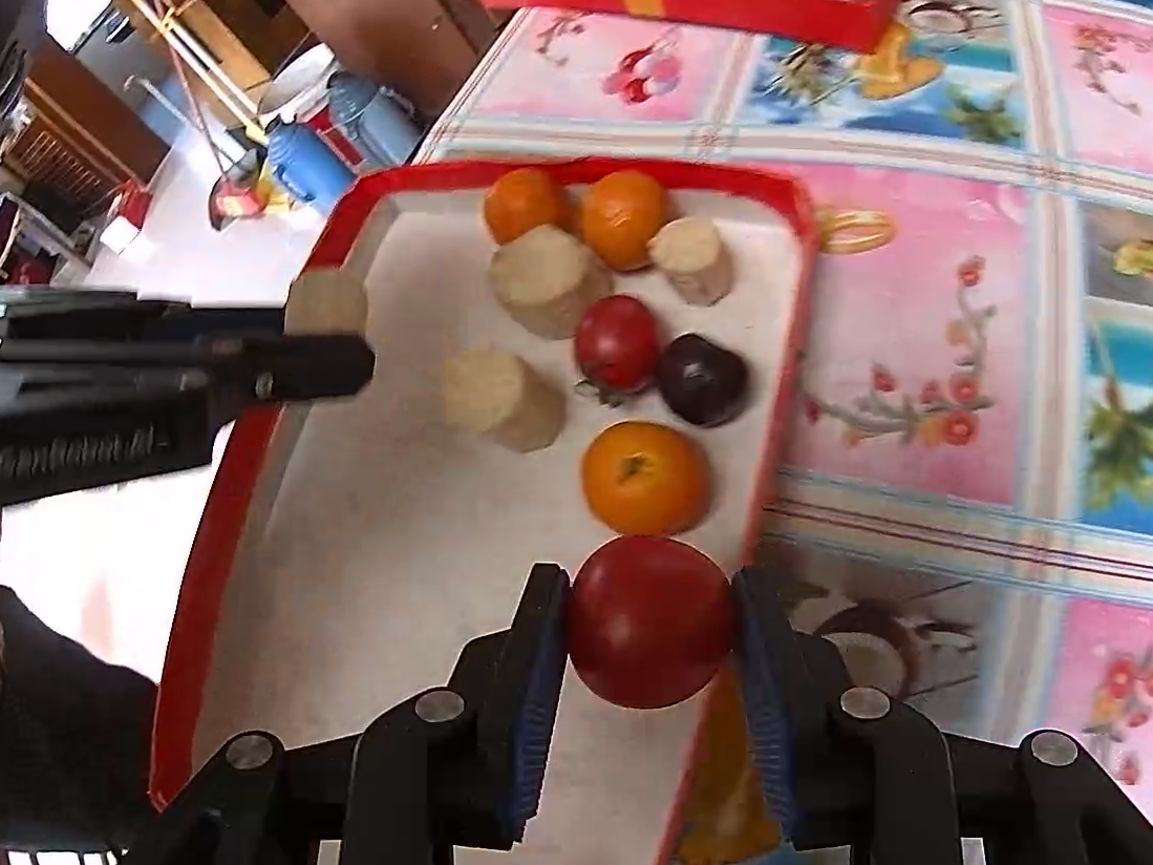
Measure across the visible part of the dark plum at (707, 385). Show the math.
Actual span ≈ 3.1 cm
Edges: (657, 360), (748, 406)
Span in pixels = √((748 − 657)² + (406 − 360)²) = 102 px
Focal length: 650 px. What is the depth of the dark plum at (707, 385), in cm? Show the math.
Distance = focal length × actual span ÷ span in pixels = 650 × 3.1 ÷ 102 = 19.8 cm
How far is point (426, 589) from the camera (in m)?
0.210
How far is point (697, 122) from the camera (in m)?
0.270
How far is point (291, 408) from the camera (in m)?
0.249
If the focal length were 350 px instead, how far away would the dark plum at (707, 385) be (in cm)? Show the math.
Distance = focal length × actual span ÷ span in pixels = 350 × 3.1 ÷ 102 = 10.6 cm
